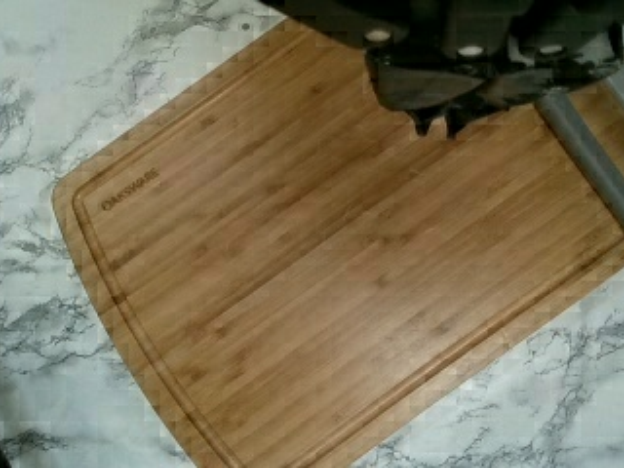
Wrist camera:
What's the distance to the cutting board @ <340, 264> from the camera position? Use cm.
The cutting board @ <340, 264> sits about 43.5 cm away.
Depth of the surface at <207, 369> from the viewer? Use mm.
I'd estimate 438 mm.
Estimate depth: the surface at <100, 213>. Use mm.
Roughly 466 mm.
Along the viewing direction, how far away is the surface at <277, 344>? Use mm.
Looks like 434 mm.
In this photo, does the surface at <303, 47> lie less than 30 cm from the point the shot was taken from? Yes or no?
no
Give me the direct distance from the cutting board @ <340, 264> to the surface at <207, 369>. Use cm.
Approximately 12.2 cm.
